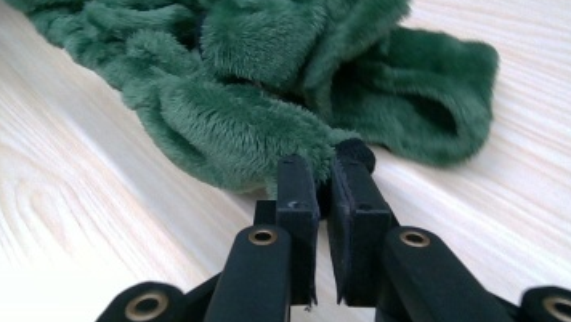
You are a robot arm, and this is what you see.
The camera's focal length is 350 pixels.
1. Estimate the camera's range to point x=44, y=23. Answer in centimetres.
17.2 centimetres.
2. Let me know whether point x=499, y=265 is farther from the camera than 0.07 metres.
Yep.
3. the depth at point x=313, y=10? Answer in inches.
5.5 inches.
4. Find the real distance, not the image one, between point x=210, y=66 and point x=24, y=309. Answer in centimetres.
13.1 centimetres.
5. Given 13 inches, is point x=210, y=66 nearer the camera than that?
Yep.
